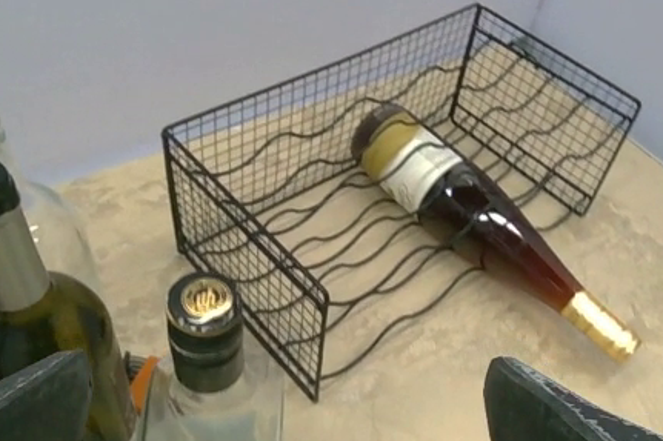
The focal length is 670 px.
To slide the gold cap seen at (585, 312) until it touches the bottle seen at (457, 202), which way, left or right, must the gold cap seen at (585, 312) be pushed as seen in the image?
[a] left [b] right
[a]
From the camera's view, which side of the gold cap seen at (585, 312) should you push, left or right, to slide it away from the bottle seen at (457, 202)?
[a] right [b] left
[b]
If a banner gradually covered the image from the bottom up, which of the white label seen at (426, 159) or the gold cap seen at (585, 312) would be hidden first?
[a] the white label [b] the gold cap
[b]
